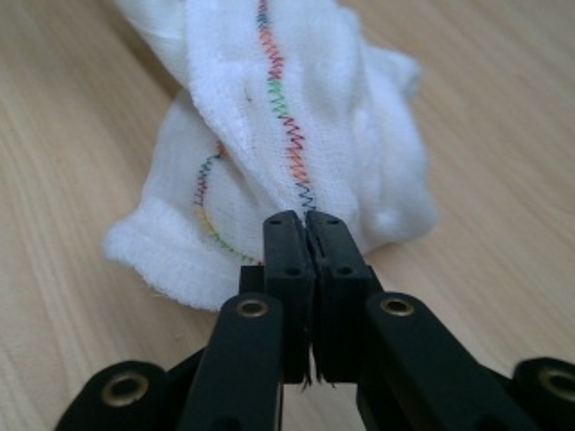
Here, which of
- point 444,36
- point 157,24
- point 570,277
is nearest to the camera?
point 157,24

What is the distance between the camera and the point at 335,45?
11.7 cm

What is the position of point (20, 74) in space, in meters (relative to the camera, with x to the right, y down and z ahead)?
(-0.111, -0.059, 0.156)

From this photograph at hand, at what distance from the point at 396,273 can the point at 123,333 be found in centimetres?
10.4

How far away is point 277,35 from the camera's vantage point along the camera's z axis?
11.5 cm

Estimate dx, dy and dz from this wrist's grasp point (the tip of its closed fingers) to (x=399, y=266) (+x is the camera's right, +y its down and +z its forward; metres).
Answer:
(0.042, 0.012, 0.048)

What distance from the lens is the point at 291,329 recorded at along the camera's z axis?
0.076m

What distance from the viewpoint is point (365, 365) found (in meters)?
0.076

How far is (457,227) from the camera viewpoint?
0.179 metres

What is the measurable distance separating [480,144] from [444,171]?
35mm

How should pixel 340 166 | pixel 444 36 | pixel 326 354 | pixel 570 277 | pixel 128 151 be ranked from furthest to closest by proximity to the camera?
pixel 444 36 > pixel 570 277 > pixel 128 151 > pixel 340 166 > pixel 326 354

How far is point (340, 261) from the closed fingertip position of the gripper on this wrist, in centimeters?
3.3

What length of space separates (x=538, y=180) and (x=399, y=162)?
130 mm

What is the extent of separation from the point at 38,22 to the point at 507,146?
24.3 cm

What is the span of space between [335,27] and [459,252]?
10.8 centimetres

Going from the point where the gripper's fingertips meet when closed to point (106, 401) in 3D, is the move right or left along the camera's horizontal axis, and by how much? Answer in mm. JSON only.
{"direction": "left", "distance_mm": 28}

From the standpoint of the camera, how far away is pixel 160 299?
0.129 metres

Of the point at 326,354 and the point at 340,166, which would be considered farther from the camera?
the point at 340,166

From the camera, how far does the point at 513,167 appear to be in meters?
0.209

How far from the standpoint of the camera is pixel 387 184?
122 mm

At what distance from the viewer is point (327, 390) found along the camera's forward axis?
0.416 feet

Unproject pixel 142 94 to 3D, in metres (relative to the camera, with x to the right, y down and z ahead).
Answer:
(-0.064, -0.053, 0.168)

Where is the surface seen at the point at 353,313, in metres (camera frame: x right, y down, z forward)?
(0.013, 0.019, 0.077)

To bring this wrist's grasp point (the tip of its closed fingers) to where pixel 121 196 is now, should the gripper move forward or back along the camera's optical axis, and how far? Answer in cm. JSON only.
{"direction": "forward", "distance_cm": 3.0}

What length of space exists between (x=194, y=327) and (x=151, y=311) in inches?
0.60

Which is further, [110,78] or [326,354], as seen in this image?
[110,78]
